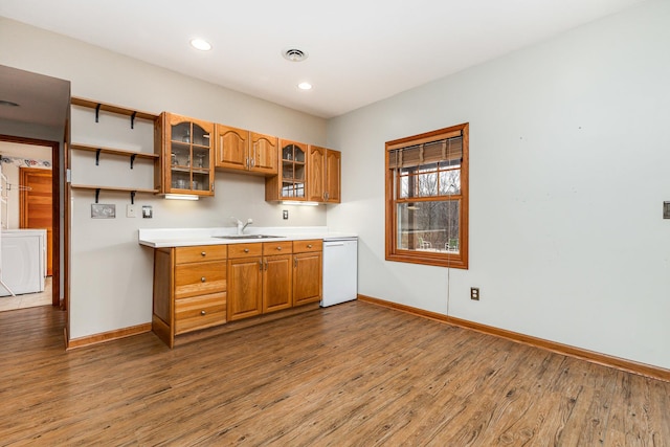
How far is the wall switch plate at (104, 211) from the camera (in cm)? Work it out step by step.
Edges: (90, 210), (115, 211)
True span ≈ 23.5 cm
Apparent span = √((115 - 90)² + (211 - 210)²) = 25 px
Focal length ≈ 310 px
Distance = focal length · true span / apparent span = 310 · 23.5 / 25 = 291.4 cm
